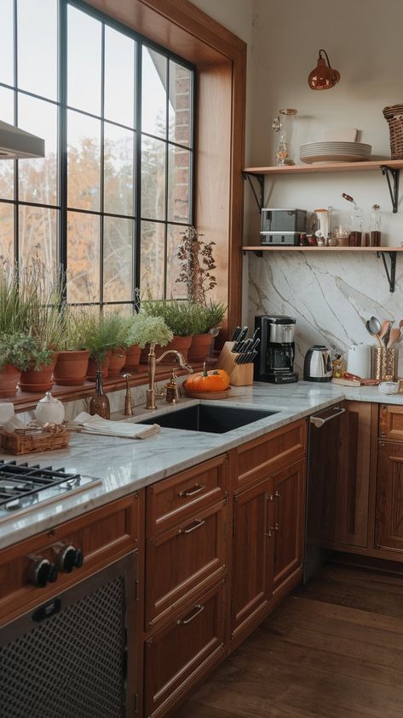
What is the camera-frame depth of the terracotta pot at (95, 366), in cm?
325.8
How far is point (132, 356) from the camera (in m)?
3.54
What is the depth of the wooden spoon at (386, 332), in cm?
423.4
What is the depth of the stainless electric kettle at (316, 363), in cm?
428.1
